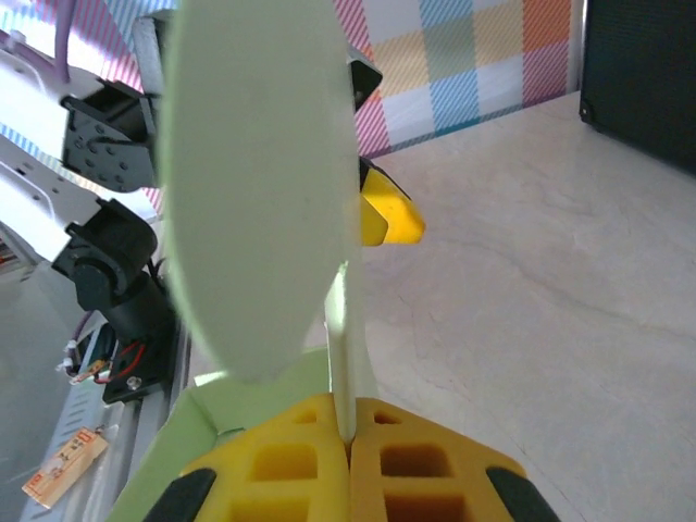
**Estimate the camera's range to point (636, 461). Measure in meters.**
It's about 0.270 m away.

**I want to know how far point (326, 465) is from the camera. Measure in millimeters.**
Roughly 64 mm.

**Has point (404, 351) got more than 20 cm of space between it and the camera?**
yes

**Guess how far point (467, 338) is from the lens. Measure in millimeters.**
Maybe 380 mm.

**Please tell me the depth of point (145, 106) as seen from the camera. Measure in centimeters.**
Looks like 30.5 cm.

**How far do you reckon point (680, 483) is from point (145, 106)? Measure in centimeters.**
About 42.7 cm apart.

